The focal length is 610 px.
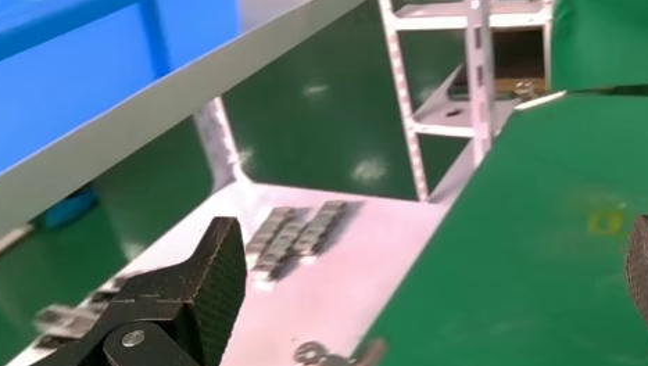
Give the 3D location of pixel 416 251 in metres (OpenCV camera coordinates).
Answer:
(0.119, 0.087, 0.757)

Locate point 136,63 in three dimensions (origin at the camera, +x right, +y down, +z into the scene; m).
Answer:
(-0.085, -0.055, 0.290)

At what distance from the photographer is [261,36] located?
0.35 metres

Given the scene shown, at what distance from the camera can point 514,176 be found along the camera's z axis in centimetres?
64.2

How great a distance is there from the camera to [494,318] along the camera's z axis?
478 millimetres

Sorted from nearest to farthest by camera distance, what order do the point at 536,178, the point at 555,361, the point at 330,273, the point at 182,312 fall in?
the point at 182,312 → the point at 555,361 → the point at 536,178 → the point at 330,273

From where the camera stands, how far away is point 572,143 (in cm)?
67.5

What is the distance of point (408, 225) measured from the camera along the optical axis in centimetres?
80.9

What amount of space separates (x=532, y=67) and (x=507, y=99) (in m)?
0.12

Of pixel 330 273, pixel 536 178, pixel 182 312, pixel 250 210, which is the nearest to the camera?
pixel 182 312

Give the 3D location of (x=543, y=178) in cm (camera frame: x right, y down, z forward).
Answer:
(23.6, -0.5, 62.7)

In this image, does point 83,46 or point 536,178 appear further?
point 536,178

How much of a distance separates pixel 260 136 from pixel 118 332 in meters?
2.72

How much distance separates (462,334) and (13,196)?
341 millimetres

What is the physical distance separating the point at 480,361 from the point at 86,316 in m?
0.51

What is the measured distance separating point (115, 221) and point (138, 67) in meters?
2.46

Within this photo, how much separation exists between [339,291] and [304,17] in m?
0.42

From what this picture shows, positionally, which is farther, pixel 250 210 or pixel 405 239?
pixel 250 210

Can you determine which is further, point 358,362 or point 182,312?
point 358,362

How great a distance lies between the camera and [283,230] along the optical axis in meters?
0.84

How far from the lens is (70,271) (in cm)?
237.9

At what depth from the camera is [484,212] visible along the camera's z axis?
599 mm

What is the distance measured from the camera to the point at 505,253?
21.31 inches
